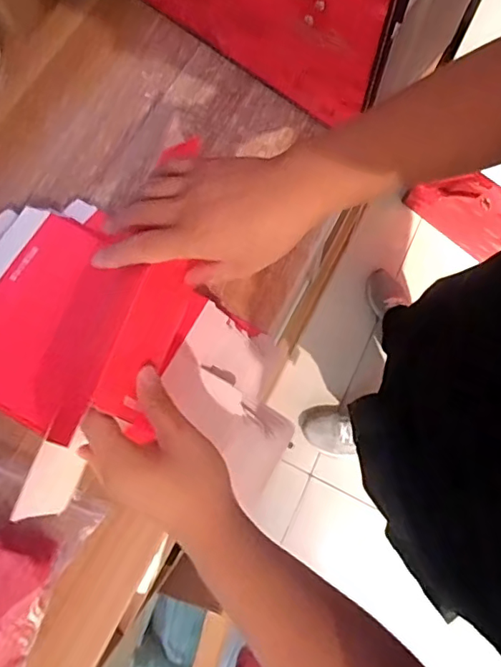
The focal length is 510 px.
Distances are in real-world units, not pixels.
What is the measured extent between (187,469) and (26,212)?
0.33 metres

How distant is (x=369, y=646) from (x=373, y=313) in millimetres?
1086

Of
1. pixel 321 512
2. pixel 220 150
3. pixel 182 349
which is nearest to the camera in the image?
pixel 182 349

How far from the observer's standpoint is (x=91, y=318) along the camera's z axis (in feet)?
1.66

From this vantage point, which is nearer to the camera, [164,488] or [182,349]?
[164,488]

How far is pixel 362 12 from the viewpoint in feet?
1.17

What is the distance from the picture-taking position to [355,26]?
37.6cm

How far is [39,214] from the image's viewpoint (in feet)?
1.71

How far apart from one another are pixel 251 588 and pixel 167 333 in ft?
0.83

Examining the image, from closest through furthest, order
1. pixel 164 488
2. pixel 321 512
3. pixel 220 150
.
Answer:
1. pixel 164 488
2. pixel 220 150
3. pixel 321 512

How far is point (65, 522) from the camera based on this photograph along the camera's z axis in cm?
51.2

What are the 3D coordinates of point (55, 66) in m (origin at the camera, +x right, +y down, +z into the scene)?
(-0.231, -0.320, 0.576)

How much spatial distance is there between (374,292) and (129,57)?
2.927 ft

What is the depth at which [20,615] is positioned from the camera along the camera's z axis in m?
0.49

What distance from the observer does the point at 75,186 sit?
0.56m

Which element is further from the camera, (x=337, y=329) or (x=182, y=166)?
(x=337, y=329)

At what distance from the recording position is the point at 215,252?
334mm

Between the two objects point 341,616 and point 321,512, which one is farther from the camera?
point 321,512

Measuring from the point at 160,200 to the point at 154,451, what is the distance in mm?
168

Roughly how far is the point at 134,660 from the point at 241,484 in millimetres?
838

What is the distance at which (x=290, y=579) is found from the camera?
34.8 cm

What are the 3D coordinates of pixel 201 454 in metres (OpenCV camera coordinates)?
(-0.030, 0.075, 0.357)

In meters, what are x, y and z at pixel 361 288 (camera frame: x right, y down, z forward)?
(0.306, -0.131, 1.362)
